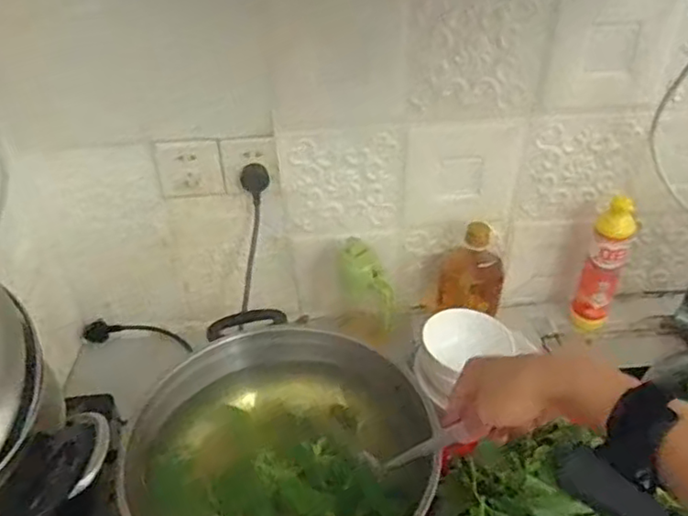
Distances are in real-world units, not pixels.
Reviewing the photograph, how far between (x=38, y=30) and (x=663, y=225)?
0.989 meters

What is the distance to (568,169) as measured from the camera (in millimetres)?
962

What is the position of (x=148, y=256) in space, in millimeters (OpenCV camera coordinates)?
(-304, -3, 971)

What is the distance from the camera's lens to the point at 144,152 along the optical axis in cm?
85.4

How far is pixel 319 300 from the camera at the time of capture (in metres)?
1.081

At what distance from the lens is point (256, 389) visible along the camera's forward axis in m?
0.758

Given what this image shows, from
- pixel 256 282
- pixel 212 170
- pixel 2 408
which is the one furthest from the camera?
pixel 256 282

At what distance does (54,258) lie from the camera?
94.0cm

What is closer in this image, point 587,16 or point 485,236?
point 587,16

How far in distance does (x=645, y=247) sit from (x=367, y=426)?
66.3 centimetres

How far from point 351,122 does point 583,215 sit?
43.4cm

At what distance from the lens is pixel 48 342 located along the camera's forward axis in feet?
2.907

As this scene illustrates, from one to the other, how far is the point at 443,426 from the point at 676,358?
1.908ft

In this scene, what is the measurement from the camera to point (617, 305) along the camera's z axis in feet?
3.891

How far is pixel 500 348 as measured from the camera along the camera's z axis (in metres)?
0.873

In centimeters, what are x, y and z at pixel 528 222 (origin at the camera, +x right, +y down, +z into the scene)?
(29.8, -5.8, 100.9)

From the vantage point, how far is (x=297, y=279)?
1.039 metres

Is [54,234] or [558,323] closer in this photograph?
[54,234]

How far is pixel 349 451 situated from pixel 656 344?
1.962 ft

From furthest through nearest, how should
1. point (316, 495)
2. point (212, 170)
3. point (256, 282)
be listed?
point (256, 282) > point (212, 170) > point (316, 495)

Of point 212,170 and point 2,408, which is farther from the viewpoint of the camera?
point 212,170

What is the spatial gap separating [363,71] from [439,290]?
1.277 feet

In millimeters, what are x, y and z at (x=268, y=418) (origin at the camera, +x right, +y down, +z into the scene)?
(-90, 193, 750)
